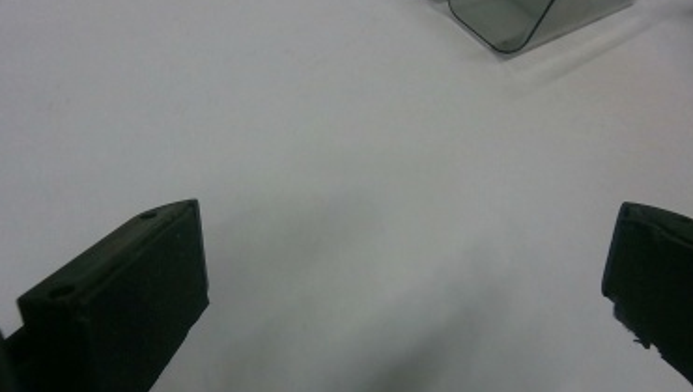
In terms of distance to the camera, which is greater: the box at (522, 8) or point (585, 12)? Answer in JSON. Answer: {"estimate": "point (585, 12)"}
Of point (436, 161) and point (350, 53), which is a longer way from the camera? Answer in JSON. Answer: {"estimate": "point (350, 53)"}
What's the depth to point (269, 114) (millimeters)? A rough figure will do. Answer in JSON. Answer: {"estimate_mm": 174}
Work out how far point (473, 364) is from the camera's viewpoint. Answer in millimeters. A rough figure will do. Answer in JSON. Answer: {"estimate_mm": 130}
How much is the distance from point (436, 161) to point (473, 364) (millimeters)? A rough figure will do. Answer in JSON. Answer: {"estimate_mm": 85}
